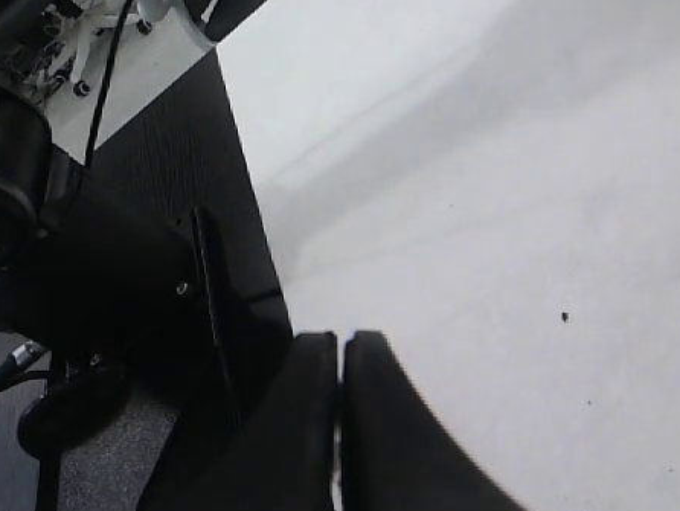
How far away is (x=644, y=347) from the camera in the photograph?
0.26 metres

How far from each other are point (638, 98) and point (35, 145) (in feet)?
0.93

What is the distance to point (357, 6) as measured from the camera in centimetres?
49.0

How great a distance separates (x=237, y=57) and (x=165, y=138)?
84mm

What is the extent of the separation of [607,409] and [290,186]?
0.768 ft

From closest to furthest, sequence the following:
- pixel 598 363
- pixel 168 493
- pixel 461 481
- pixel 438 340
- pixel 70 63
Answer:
pixel 461 481
pixel 598 363
pixel 438 340
pixel 168 493
pixel 70 63

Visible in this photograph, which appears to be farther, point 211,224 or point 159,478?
point 211,224

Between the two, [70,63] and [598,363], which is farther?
[70,63]

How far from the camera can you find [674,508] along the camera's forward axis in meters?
0.23

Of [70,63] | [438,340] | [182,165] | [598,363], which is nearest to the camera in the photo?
[598,363]

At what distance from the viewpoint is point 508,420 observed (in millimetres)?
277

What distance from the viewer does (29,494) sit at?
0.44 meters

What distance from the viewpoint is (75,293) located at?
0.40 metres

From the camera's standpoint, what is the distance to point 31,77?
122.95 inches

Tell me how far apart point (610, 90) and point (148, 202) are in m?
0.34

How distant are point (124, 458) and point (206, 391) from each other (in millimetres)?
60

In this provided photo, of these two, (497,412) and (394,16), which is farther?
(394,16)

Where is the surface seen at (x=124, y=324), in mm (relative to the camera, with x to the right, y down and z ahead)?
(-120, 38, 424)

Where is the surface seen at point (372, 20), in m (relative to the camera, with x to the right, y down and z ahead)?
(0.021, -0.151, 0.469)

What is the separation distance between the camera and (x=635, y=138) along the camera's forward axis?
0.987 ft

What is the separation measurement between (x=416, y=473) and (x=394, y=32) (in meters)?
0.40

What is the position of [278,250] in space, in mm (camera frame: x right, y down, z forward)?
(-34, -3, 413)

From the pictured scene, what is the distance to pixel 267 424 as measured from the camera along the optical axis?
0.09 metres
